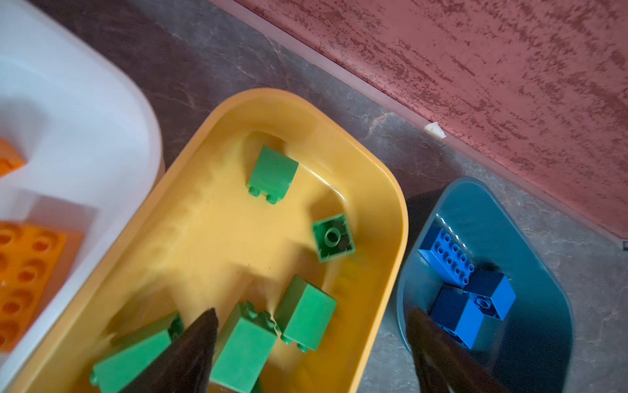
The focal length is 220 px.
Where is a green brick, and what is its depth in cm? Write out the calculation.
Location: (306, 307)
Endpoints: (279, 303), (327, 326)
Size in pixels = sqrt((327 - 279)^2 + (326 - 303)^2) = 53 px
Actual size ≈ 4.3 cm
Depth = focal length * actual size / size in pixels = 220 * 4.3 / 53 = 17.8 cm
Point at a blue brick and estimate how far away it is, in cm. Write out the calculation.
Location: (439, 250)
Endpoints: (434, 268), (459, 246)
Size in pixels = sqrt((459 - 434)^2 + (268 - 246)^2) = 33 px
Actual size ≈ 3.7 cm
Depth = focal length * actual size / size in pixels = 220 * 3.7 / 33 = 24.7 cm
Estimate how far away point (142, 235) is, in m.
0.120
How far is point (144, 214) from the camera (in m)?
0.113
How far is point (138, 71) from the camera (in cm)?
17.5
